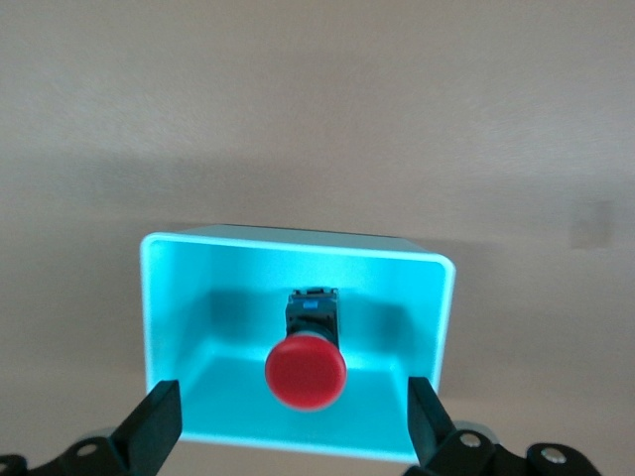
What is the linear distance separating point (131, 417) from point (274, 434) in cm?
10.4

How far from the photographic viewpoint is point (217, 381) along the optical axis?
241 mm

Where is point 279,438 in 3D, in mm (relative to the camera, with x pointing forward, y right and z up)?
(203, -22, -104)

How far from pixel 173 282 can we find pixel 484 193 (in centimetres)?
18.6

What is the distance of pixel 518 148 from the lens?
0.225 meters

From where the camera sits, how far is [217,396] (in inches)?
9.02

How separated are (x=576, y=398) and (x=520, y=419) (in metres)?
0.040

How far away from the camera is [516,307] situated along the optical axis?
246 mm

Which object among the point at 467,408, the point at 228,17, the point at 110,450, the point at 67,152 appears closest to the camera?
the point at 110,450

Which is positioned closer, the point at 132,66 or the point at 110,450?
the point at 110,450

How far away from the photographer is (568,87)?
21.6 cm

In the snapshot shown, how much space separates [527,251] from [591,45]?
0.120 meters

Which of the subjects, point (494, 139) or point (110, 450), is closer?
point (110, 450)

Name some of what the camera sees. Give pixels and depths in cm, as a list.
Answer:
- cyan-blue box (180,298): 21.2 cm
- red button (305,372): 17.8 cm

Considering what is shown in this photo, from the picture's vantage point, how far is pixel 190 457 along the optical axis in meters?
0.283

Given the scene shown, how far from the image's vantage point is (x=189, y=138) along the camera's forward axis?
233 millimetres

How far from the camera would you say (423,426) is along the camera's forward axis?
0.126 metres

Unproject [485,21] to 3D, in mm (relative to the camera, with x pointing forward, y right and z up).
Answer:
(211, 92, 123)
